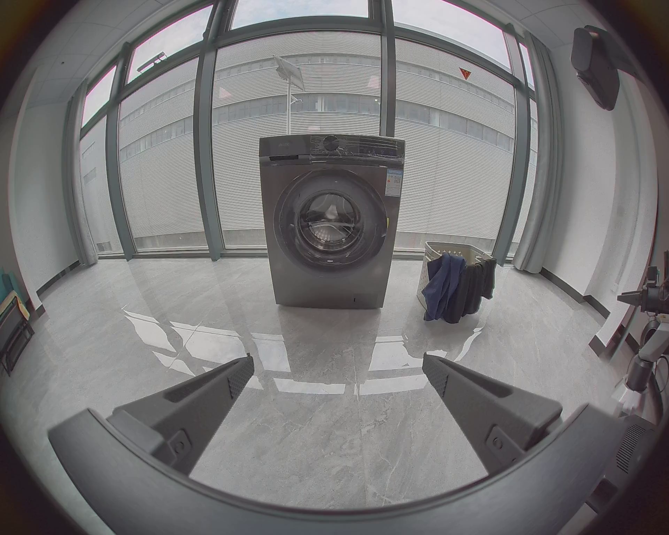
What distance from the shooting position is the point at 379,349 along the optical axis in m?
0.741

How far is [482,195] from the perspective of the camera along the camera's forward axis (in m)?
1.410

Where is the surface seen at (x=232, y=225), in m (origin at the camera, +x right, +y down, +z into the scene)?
(-0.934, -0.384, 1.523)

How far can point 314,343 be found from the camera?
2.517ft

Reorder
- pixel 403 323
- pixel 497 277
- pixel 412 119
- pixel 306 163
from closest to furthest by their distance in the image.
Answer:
1. pixel 306 163
2. pixel 403 323
3. pixel 412 119
4. pixel 497 277

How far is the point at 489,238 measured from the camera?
1613 millimetres

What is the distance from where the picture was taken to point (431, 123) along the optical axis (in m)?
1.148

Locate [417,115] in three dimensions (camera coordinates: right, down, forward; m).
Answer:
(0.679, -1.237, 1.125)

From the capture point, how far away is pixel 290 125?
1.158 m

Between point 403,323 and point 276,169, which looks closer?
point 276,169

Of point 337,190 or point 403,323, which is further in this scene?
point 403,323

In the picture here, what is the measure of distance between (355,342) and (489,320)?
0.839 meters

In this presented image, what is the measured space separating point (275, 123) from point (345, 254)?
1.217 meters

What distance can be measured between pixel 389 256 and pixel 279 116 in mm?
1342

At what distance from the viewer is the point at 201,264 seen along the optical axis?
1.436 m

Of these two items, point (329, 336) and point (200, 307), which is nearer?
point (329, 336)

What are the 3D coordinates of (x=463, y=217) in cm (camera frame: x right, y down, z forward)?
(127.3, -49.1, 151.6)

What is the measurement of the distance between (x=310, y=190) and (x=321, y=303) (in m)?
0.573

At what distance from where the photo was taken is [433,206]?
1.481 meters

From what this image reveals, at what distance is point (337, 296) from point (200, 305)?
0.837 meters

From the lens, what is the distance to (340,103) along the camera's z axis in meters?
1.087

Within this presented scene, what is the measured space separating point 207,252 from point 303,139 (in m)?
1.516

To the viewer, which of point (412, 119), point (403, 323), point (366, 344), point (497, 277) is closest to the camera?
point (366, 344)
